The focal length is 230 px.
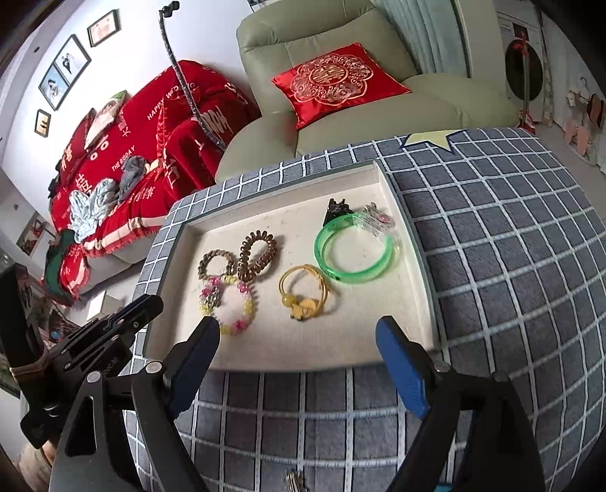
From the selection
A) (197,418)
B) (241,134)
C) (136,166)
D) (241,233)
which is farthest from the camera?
(136,166)

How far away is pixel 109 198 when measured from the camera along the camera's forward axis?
1.144 meters

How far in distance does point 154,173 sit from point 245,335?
1192 millimetres

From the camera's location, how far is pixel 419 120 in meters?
0.460

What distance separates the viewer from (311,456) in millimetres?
133

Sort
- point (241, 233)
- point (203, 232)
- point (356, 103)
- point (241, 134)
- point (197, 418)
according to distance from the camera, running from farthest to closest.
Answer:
point (241, 134), point (356, 103), point (203, 232), point (241, 233), point (197, 418)

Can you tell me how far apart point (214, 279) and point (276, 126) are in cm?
65.0

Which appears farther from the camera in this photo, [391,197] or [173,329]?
[173,329]

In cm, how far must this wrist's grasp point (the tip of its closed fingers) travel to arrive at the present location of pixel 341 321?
7.2

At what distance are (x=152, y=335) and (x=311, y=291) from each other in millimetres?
197

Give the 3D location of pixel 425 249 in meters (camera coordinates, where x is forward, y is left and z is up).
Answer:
(0.196, -0.121, 0.009)

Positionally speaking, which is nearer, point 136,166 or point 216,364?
point 216,364

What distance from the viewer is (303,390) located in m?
0.169

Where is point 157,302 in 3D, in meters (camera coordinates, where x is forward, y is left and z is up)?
(0.181, 0.125, -0.040)

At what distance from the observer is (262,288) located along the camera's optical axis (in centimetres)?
23.8

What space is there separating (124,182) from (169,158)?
74.8cm

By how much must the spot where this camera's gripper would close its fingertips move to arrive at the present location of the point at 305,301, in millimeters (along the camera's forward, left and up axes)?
(77, -6, -2)

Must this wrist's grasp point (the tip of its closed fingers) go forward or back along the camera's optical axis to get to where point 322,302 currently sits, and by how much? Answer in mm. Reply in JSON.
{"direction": "forward", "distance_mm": 69}

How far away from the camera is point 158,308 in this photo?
181mm

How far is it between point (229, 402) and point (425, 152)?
0.385 m

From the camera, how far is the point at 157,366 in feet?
0.235

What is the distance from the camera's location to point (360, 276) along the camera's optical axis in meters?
0.194

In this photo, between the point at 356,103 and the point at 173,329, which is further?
the point at 356,103

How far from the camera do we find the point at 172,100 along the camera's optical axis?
2.358 feet

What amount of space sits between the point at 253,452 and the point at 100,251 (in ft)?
4.978

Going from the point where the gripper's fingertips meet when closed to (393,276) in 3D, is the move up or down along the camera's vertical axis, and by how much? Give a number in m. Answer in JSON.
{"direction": "up", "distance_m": 0.020}

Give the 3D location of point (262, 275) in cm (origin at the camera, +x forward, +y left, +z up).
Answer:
(24.7, 3.7, -1.8)
